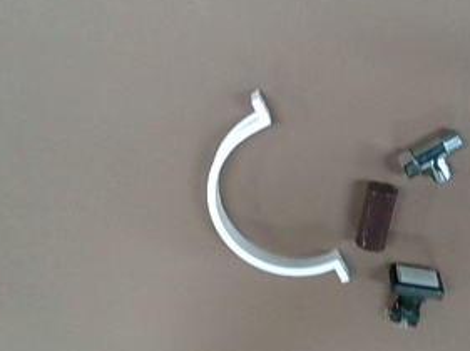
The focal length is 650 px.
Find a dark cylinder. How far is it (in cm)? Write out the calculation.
Position in the image: (378, 204)
Edge pixels: (370, 249), (383, 183)
Size in the image = √((383 − 370)² + (249 − 183)²) = 67 px
Actual size ≈ 6.3 cm
Distance = focal length × actual size ÷ size in the image = 650 × 6.3 ÷ 67 = 61.1 cm
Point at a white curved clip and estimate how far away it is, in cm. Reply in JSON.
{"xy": [285, 266], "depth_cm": 62.2}
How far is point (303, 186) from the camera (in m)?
0.61
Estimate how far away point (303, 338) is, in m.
0.67
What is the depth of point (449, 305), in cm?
66.4
